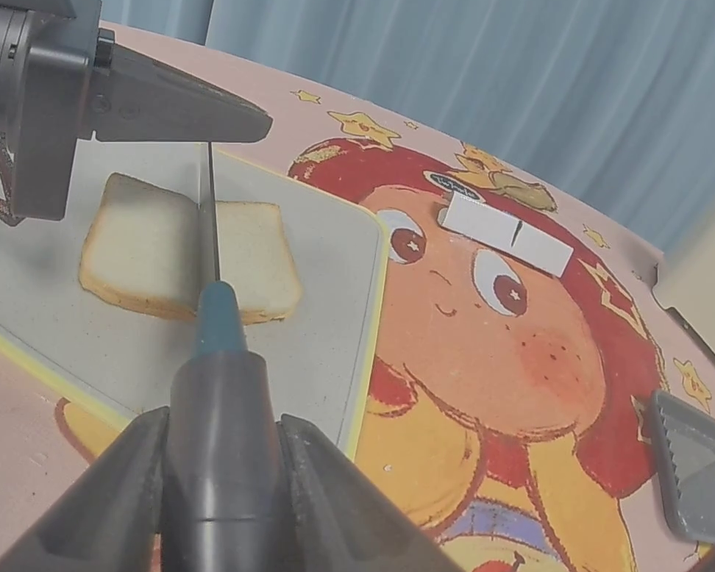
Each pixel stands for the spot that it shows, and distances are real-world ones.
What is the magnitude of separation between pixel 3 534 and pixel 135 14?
1.185 metres

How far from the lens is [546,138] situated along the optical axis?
0.970 metres

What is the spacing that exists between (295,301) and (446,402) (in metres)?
0.087

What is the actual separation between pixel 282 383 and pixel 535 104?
0.997 m

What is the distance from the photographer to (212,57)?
40.6 centimetres

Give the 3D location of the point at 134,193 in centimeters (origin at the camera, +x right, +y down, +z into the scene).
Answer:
(-11.3, -4.6, 17.0)

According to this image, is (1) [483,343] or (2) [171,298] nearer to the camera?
(2) [171,298]

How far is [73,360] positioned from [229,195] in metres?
0.136

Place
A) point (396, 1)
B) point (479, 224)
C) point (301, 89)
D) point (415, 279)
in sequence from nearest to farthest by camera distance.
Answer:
point (415, 279) < point (479, 224) < point (301, 89) < point (396, 1)

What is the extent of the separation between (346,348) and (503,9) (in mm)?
934

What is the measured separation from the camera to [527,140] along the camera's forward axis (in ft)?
3.165

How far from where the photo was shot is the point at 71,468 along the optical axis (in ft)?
0.314

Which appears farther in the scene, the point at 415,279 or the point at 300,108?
the point at 300,108

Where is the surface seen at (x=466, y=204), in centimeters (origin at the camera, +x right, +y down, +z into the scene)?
(8.5, -5.9, 29.6)

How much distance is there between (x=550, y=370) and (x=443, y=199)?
16.9 cm

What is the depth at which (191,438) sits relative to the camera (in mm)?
71

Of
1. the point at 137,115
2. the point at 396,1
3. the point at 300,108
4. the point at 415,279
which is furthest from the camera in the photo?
the point at 396,1

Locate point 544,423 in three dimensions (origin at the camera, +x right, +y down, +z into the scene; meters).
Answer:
(0.103, 0.074, 0.207)

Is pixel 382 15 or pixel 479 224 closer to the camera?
pixel 479 224

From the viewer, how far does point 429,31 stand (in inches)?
32.15

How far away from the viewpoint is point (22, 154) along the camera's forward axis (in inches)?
2.54

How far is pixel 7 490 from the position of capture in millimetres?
80

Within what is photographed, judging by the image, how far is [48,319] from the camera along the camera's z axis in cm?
11.9
